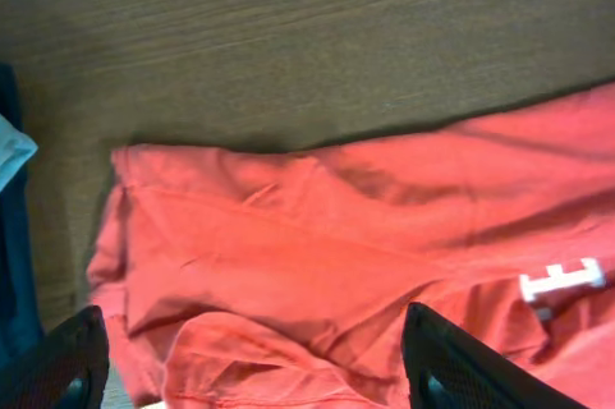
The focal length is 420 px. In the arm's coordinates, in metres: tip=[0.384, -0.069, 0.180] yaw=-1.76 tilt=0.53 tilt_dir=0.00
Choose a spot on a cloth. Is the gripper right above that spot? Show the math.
Cloth: pixel (270, 253)
Going straight down, the gripper lands at: (287, 246)
Offset right in the image ~ -0.012 m
Offset up in the image ~ -0.005 m
Image right, in the arm's axes = (cos(yaw), sin(yaw)) = (cos(-1.76), sin(-1.76)) = (-0.188, -0.982)
Image up, in the arm's axes = (-sin(yaw), cos(yaw)) = (0.982, -0.188)
Move = offset right * image right + offset up * image up = -0.012 * (-0.188, -0.982) + (-0.005) * (0.982, -0.188) = (-0.003, 0.013) m
New position = tip + move = (0.384, -0.069) + (-0.003, 0.013) = (0.381, -0.056) m
Length of the move = sqrt((-0.003)**2 + 0.013**2) = 0.013 m
Lined up (within 0.02 m)? 0.013 < 0.02, so yes
